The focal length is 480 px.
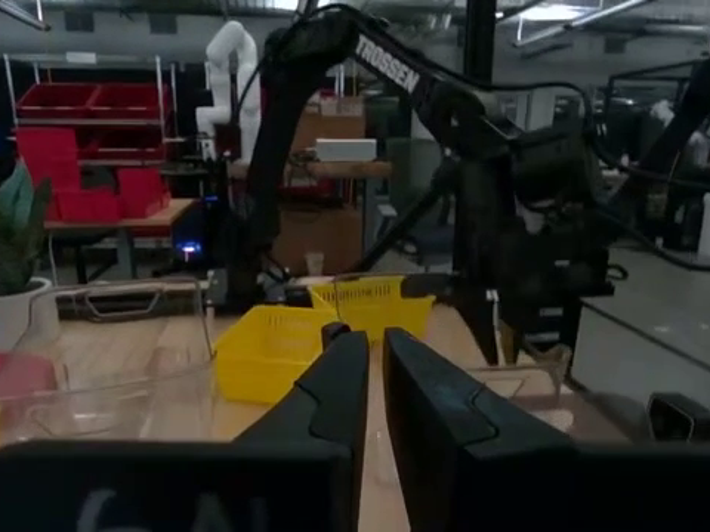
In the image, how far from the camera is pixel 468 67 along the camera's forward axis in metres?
0.757

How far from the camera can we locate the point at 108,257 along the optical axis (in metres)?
3.172

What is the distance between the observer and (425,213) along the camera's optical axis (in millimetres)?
792

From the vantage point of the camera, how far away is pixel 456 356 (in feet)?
2.064

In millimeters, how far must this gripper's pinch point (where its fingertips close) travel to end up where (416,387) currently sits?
30

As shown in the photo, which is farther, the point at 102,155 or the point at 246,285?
the point at 102,155

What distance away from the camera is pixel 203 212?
265.9 cm

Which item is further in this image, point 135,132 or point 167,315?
point 135,132

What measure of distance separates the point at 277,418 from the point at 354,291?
0.623 meters

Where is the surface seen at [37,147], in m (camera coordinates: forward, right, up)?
(2.024, -1.380, 0.518)

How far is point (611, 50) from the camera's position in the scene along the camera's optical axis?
502.3 centimetres

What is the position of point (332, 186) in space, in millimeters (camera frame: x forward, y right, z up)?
(2928, -143, 482)

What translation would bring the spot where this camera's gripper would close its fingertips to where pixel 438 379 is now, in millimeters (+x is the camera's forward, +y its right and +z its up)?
(-30, 7, 2)

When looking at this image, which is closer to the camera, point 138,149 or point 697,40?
point 138,149

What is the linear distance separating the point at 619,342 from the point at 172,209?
9.290 ft

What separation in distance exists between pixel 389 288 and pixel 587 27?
17.983 feet

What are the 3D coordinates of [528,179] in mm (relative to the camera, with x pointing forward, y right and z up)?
(448, 160, 80)

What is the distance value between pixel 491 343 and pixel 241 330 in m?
0.279

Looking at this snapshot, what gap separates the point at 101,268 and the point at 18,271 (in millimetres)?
2825

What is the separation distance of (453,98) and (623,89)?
17.169 feet

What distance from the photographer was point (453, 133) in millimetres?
478

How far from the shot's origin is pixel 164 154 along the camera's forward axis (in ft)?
11.652

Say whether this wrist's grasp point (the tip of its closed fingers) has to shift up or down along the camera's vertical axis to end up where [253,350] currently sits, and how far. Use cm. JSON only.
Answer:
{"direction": "down", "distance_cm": 8.2}

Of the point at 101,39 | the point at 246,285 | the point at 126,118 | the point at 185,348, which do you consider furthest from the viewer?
the point at 101,39

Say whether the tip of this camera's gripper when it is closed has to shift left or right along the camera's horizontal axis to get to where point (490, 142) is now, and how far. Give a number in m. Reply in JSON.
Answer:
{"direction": "right", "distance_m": 0.123}

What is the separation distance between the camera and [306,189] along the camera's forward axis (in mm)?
2882

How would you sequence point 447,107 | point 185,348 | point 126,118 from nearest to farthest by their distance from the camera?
point 447,107
point 185,348
point 126,118
